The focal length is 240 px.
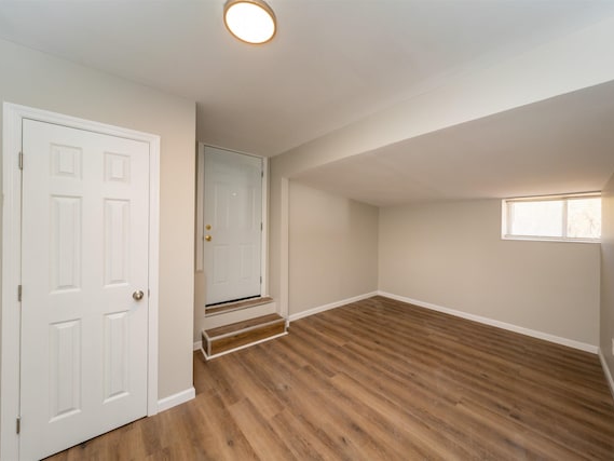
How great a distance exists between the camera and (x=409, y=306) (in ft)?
14.0

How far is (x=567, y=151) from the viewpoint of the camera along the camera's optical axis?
6.08ft

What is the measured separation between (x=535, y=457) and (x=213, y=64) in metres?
3.14

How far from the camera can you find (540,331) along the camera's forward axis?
10.0 ft

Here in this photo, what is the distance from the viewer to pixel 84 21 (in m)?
1.22

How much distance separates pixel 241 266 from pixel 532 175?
3448mm

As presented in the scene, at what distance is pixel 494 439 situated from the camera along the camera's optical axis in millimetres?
1585

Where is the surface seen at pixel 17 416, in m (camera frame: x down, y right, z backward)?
(1.06, -1.65, -1.38)

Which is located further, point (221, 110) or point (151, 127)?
point (221, 110)

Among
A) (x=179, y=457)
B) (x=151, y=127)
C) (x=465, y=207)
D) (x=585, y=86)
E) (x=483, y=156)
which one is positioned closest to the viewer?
(x=585, y=86)

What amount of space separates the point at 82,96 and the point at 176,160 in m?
0.62

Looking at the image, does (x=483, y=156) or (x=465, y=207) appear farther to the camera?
(x=465, y=207)

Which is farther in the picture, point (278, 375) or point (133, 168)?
point (278, 375)

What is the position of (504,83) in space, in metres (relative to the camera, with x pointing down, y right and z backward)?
(-0.87, 1.17, -1.43)

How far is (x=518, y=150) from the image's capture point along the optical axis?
1.93m

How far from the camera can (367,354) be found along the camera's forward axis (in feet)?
8.70

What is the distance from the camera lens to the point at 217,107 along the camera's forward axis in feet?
6.75

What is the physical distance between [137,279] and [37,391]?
2.54 feet

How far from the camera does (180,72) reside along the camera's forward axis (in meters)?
1.61

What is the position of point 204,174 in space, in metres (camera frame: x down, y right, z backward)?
(-0.69, -1.26, -2.95)

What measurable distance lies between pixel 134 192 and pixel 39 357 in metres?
1.12

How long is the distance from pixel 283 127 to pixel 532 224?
3521mm

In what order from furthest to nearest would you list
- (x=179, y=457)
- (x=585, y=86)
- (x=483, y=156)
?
(x=483, y=156), (x=179, y=457), (x=585, y=86)
